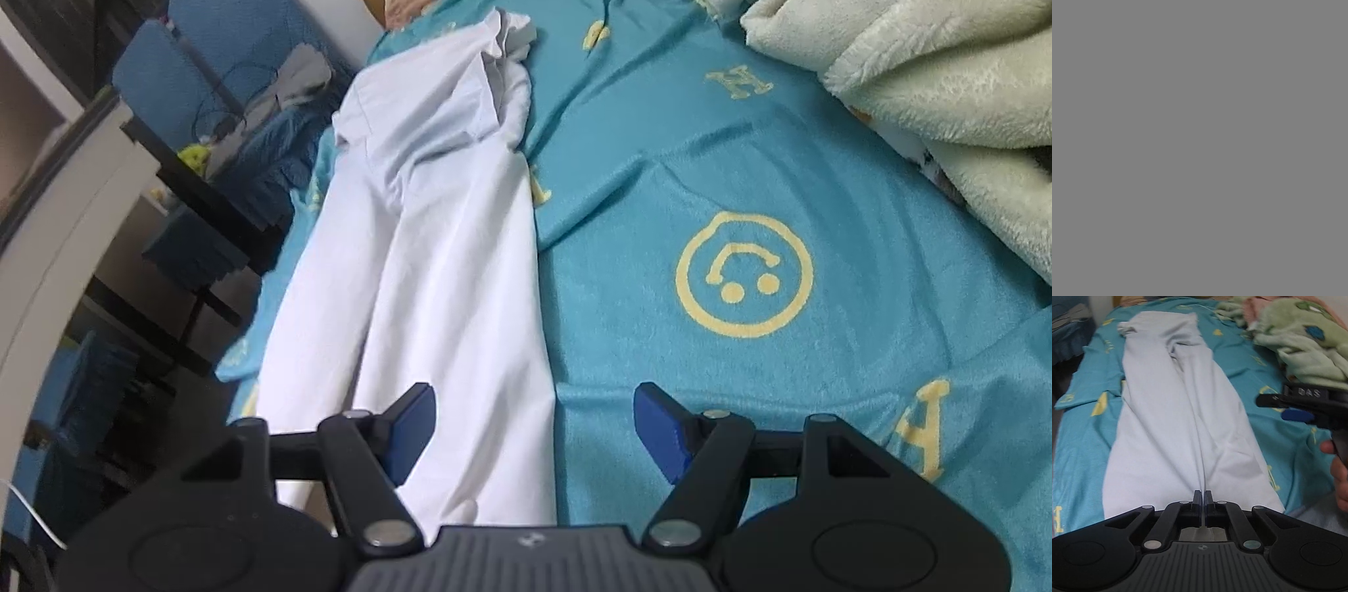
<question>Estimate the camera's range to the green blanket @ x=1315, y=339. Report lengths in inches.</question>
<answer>12.5 in</answer>
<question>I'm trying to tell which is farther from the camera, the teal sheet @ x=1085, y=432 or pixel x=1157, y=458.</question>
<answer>the teal sheet @ x=1085, y=432</answer>
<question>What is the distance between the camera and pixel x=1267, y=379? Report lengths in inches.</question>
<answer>16.0 in</answer>
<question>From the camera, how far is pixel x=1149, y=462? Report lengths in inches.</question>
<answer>8.3 in</answer>
